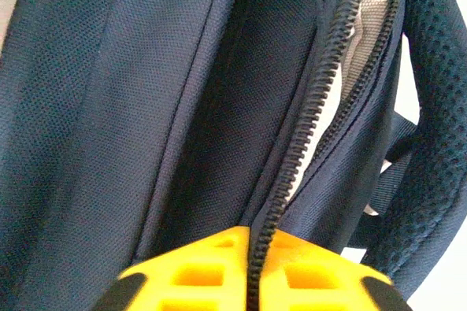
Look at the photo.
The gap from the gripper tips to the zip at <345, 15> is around 3 inches.
